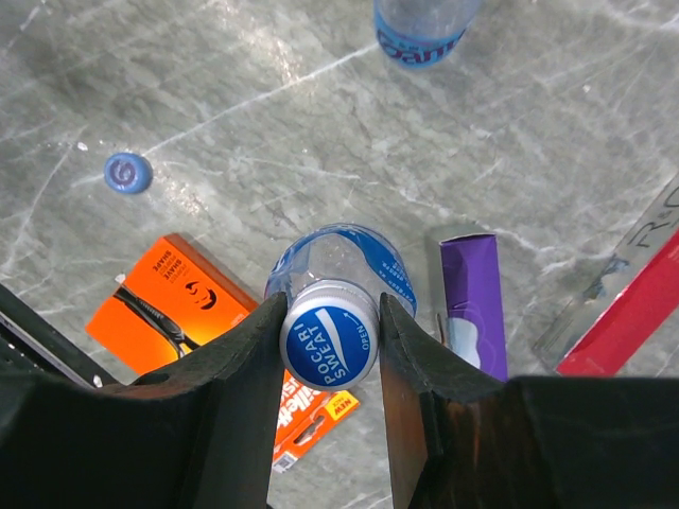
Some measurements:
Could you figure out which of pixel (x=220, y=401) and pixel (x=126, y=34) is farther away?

pixel (x=126, y=34)

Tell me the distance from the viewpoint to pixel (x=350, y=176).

13in

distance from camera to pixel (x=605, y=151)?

13in

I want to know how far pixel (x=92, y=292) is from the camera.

13in

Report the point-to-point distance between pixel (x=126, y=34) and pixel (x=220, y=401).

13in

